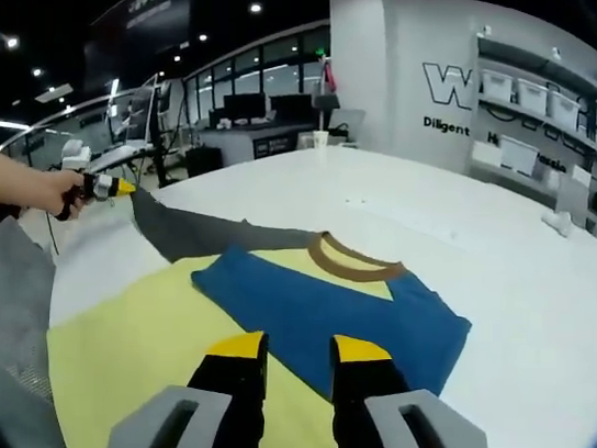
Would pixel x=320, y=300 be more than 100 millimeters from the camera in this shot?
yes
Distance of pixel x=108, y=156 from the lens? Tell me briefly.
I'd say 614 millimeters.
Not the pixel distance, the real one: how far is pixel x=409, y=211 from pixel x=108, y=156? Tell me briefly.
Approximately 971 millimeters.
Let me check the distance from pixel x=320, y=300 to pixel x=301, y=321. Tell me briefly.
Roughly 35 millimeters in a straight line.
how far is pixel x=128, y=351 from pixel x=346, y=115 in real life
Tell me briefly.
Best guess: 2556 millimeters.
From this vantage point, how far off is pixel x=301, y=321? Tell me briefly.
Pixel x=301, y=321 sits about 214 millimeters away.
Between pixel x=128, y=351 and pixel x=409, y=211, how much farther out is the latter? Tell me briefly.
Around 282 millimeters, I think.
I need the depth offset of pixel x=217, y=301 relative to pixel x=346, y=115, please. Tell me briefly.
That's about -2028 millimeters.
